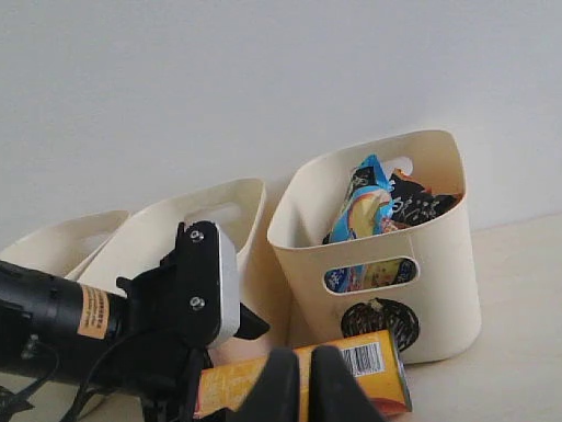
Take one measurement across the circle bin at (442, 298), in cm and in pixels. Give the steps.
Real size: about 16.1 cm
Edge pixels: (282, 266), (470, 239)
Apparent size = sqrt((470 - 282)^2 + (266 - 239)^2) = 190 px
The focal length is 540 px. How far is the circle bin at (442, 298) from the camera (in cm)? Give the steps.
Distance from the camera = focal length * real size / apparent size = 540 * 16.1 / 190 = 45.8 cm
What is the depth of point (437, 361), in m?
0.49
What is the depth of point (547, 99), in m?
0.59
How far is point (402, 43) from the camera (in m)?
0.58
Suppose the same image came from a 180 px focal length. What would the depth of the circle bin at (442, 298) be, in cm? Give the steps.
Distance from the camera = focal length * real size / apparent size = 180 * 16.1 / 190 = 15.3 cm
